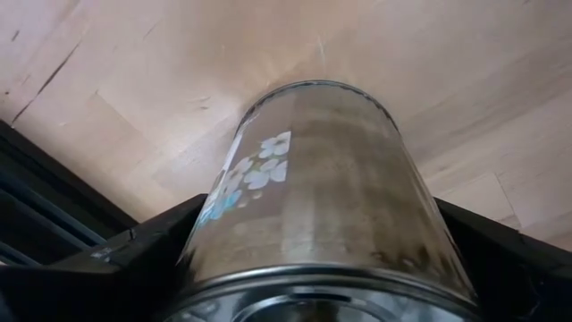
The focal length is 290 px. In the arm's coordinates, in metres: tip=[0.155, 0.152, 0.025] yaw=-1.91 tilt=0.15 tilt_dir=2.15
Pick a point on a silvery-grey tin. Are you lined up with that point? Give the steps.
Silvery-grey tin: pixel (313, 206)
Going straight down, the gripper lands at: (316, 176)
Gap right in the image ≈ -0.001 m
Gap up in the image ≈ 0.026 m, ignoring height (the point only appears below the landing spot because of the viewpoint)
Image right, in the arm's axes = (cos(yaw), sin(yaw)) = (cos(-1.91), sin(-1.91)) = (-0.333, -0.943)
Image up, in the arm's axes = (-sin(yaw), cos(yaw)) = (0.943, -0.333)
Move = gap right × image right + gap up × image up = -0.001 × (-0.333, -0.943) + 0.026 × (0.943, -0.333) = (0.025, -0.008) m
New position = tip + move = (0.155, 0.152) + (0.025, -0.008) = (0.180, 0.144) m
Length of the move = √(0.025² + (-0.008)²) = 0.026 m
Lined up (within 0.02 m)? 0.026 ≥ 0.02, so no
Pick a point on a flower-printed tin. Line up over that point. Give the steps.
Flower-printed tin: pixel (313, 188)
Going straight down, the gripper lands at: (316, 176)
Gap right in the image ≈ -0.001 m
Gap up in the image ≈ 0.028 m, ignoring height (the point only appears below the landing spot because of the viewpoint)
Image right, in the arm's axes = (cos(yaw), sin(yaw)) = (cos(-1.91), sin(-1.91)) = (-0.333, -0.943)
Image up, in the arm's axes = (-sin(yaw), cos(yaw)) = (0.943, -0.333)
Move = gap right × image right + gap up × image up = -0.001 × (-0.333, -0.943) + 0.028 × (0.943, -0.333) = (0.027, -0.008) m
New position = tip + move = (0.155, 0.152) + (0.027, -0.008) = (0.182, 0.144) m
Length of the move = √(0.027² + (-0.008)²) = 0.028 m
Lined up before moving (within 0.02 m)? 0.028 ≥ 0.02, so no
